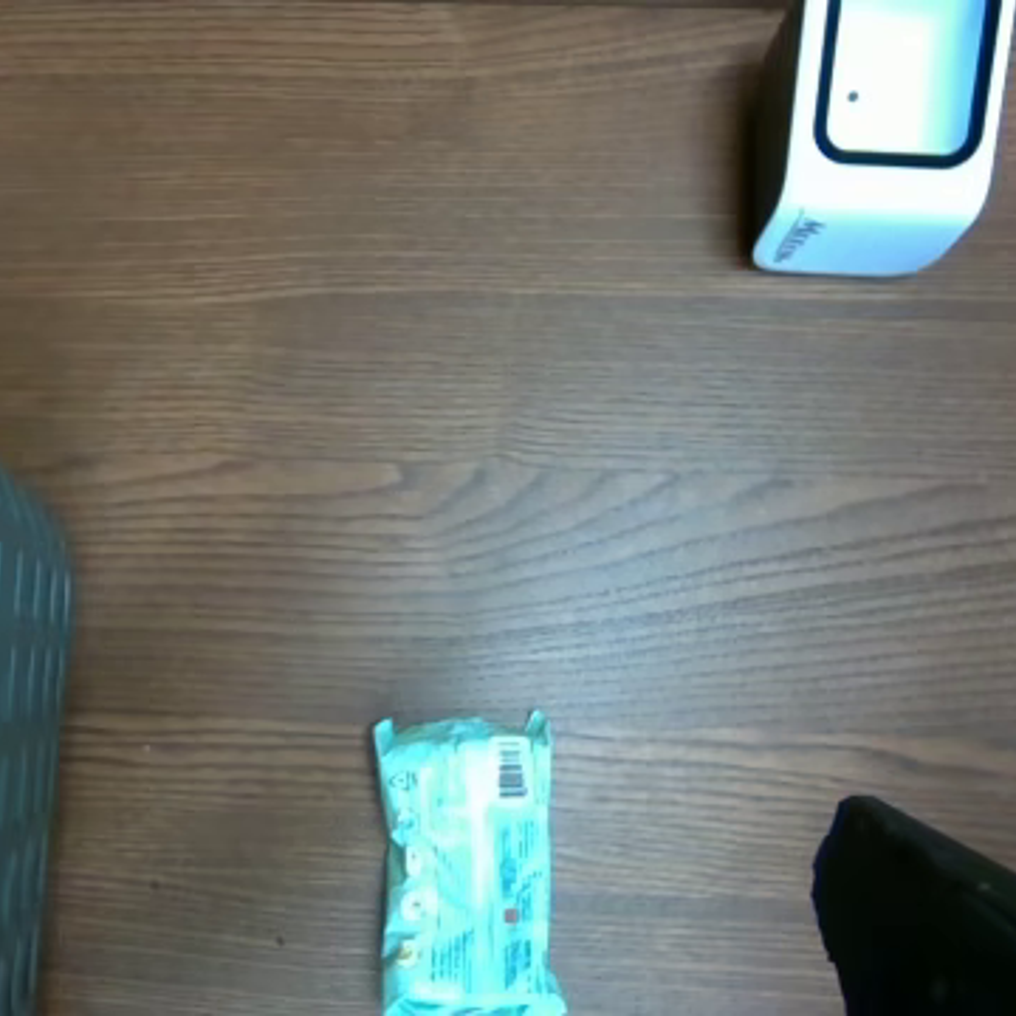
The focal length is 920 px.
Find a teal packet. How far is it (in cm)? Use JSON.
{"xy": [467, 766], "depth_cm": 39.4}
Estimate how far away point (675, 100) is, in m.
0.47
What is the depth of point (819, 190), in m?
0.40
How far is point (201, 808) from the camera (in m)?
0.41
